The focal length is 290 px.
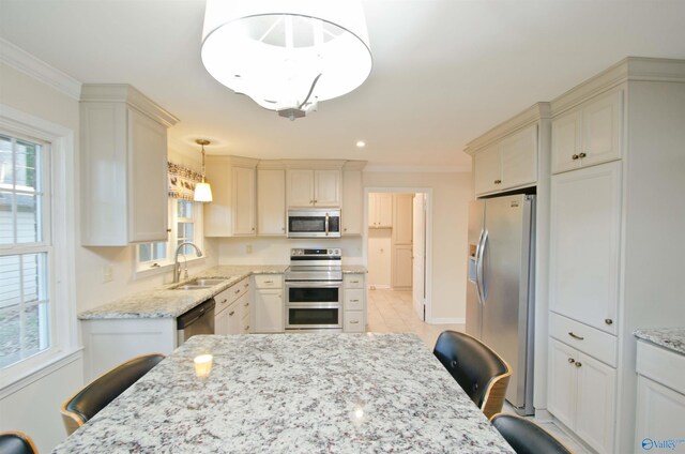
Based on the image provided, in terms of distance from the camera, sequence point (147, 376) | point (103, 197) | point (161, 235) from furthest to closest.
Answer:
point (161, 235) > point (103, 197) > point (147, 376)

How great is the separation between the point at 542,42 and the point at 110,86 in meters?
2.46

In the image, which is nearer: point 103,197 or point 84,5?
point 84,5

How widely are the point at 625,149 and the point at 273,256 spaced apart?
379 cm

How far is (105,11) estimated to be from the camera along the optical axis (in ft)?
3.86

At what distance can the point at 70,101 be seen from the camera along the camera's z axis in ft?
5.89

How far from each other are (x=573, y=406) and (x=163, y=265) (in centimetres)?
347

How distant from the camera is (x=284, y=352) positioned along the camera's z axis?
1302 millimetres

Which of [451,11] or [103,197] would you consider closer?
[451,11]

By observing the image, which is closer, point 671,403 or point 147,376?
point 147,376

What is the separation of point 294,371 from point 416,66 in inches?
63.6

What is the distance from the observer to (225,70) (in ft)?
3.08

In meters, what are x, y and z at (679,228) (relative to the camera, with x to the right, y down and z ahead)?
(1.85, 0.01, 1.59)

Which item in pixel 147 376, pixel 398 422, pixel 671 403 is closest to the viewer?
pixel 398 422

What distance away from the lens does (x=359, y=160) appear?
3.88m

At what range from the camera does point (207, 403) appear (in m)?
0.92

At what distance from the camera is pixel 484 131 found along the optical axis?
105 inches

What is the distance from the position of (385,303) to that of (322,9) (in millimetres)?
5143

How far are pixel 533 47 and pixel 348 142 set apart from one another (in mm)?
1877

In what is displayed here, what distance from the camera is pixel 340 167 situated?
3.92 meters

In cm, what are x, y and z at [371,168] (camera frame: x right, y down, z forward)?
(43, -86, 424)

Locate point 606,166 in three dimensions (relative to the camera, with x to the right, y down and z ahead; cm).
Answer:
(153, -35, 168)

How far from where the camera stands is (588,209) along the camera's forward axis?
1.79m
